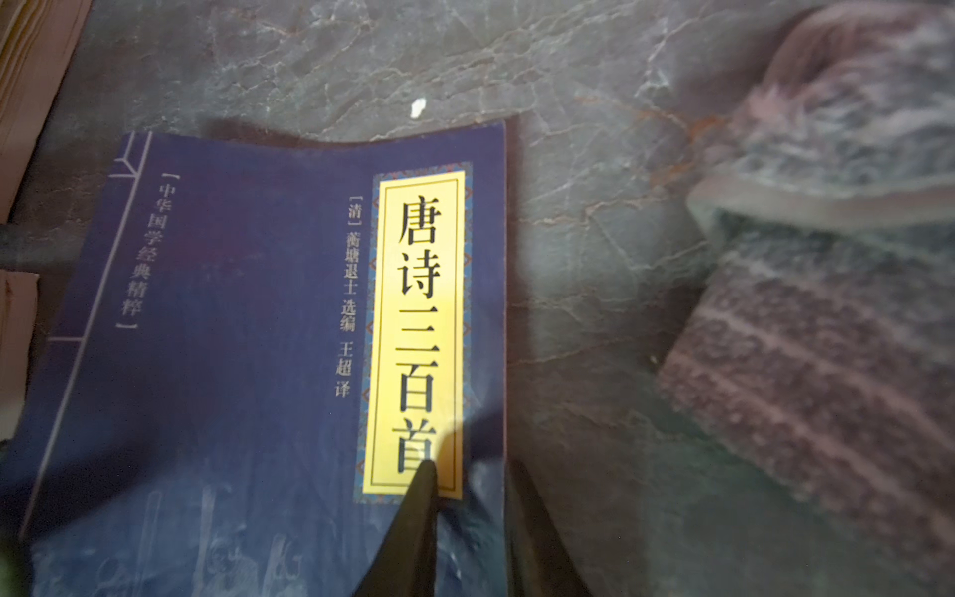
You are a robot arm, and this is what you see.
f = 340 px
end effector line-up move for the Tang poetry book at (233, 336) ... left 3 in; up 1 in
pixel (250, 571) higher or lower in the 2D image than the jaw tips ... lower
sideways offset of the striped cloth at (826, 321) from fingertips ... right 3 in
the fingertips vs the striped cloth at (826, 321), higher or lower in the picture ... lower
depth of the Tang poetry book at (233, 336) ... 5 in
